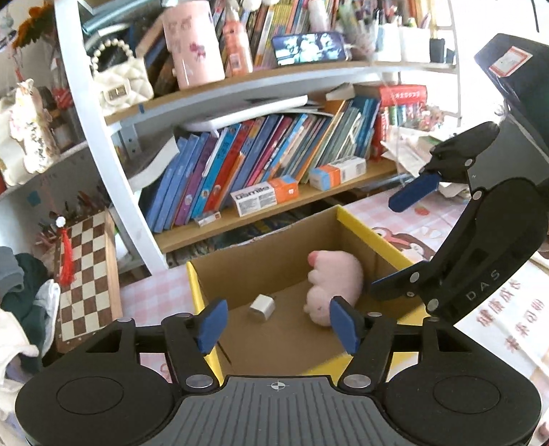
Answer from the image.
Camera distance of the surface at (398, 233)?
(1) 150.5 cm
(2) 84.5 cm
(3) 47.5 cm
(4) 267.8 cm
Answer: 3
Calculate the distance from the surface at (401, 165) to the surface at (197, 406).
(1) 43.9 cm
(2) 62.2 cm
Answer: 2
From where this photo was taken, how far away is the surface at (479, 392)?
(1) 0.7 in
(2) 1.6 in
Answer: 2
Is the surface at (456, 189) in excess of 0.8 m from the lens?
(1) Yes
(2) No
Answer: 2
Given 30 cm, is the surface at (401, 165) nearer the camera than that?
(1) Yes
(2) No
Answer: 2
